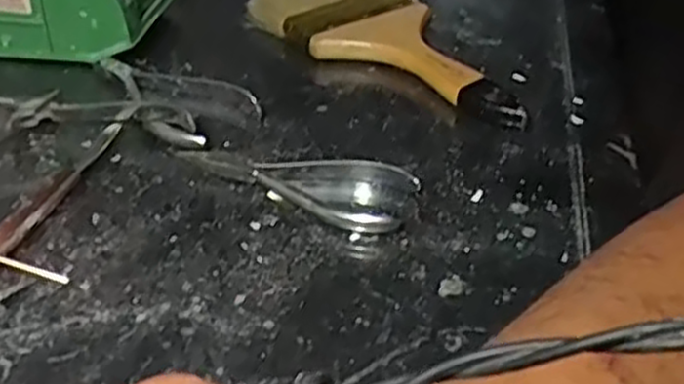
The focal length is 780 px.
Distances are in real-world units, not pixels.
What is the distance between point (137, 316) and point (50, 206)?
0.278ft

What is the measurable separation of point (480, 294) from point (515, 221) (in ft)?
0.17

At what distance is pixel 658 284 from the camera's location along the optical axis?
25.3 centimetres

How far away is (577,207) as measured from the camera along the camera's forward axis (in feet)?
1.27

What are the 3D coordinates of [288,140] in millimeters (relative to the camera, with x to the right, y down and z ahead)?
(-29, -28, 430)

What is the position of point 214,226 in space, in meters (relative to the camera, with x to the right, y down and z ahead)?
(-0.060, 0.016, 0.373)

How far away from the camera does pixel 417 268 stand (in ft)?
1.15

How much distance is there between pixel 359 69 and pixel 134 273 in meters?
0.22

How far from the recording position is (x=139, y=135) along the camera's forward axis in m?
0.44

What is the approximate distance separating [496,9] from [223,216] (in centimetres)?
30.4

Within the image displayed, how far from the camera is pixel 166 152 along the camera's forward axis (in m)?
0.42

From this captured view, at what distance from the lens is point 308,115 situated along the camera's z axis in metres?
0.46

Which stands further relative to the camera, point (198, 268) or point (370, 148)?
point (370, 148)

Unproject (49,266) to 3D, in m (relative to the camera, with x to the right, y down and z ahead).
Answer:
(-0.128, 0.032, 0.351)

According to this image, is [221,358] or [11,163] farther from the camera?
[11,163]

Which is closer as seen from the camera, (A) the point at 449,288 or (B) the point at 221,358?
(B) the point at 221,358

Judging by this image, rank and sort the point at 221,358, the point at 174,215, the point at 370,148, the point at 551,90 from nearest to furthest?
the point at 221,358, the point at 174,215, the point at 370,148, the point at 551,90

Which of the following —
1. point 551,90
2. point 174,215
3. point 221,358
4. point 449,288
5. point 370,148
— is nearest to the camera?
point 221,358

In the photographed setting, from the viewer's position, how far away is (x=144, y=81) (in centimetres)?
47.5

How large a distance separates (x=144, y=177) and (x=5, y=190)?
0.221 feet

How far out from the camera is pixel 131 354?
312 mm

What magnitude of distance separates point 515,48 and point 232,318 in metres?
0.30

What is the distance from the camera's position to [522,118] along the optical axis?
43.9cm
